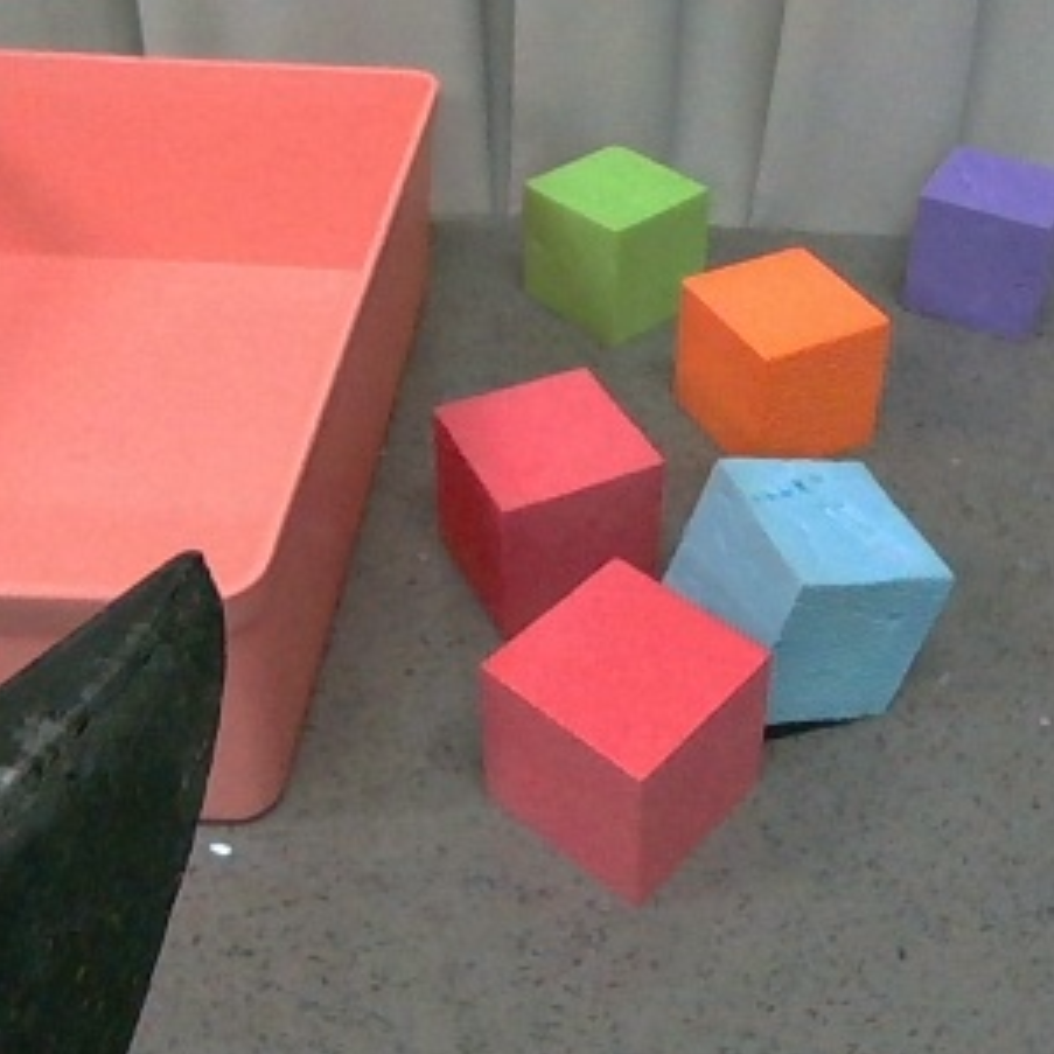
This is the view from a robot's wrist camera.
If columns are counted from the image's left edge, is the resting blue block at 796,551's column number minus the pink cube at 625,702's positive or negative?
positive
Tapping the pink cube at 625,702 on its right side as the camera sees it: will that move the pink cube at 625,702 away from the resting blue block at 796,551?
yes
